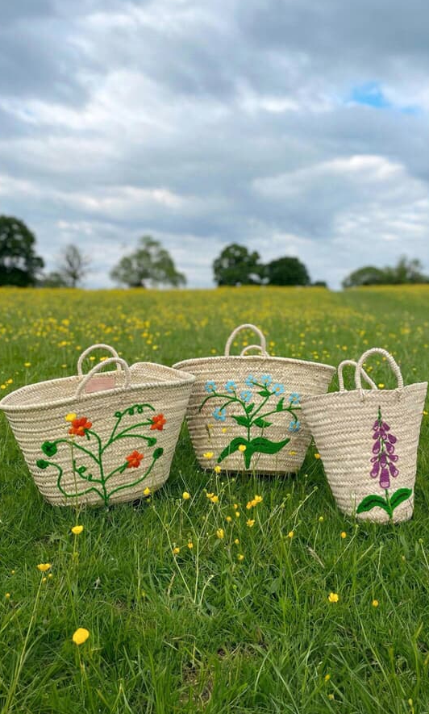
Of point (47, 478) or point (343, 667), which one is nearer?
point (343, 667)

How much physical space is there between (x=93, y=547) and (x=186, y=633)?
0.61m

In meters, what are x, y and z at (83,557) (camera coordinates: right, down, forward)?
(-0.54, 0.82, 2.23)

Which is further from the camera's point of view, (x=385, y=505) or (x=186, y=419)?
(x=186, y=419)

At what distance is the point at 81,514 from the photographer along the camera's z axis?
102 inches

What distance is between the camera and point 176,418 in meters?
2.81

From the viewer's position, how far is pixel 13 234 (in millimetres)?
57424

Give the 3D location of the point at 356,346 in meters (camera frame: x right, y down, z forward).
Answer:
(1.79, -0.13, 6.75)

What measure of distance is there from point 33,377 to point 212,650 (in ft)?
11.0

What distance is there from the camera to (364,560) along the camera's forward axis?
2.24m

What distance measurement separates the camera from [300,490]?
2.89 m

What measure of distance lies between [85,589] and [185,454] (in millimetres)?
1405

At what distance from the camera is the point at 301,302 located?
55.8 feet

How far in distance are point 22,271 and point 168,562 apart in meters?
59.0

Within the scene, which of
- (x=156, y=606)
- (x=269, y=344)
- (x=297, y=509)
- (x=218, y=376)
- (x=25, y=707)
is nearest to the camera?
(x=25, y=707)

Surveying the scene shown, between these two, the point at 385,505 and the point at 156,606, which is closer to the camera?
the point at 156,606

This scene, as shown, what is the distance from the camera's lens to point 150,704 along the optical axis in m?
1.60

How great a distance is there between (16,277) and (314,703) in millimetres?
57626

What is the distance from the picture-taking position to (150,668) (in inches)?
66.7

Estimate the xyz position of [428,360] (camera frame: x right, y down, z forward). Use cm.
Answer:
(245, 4, 612)

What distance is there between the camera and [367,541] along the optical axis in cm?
237

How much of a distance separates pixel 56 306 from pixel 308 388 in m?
10.4

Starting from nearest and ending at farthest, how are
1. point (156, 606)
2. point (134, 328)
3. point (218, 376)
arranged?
point (156, 606)
point (218, 376)
point (134, 328)
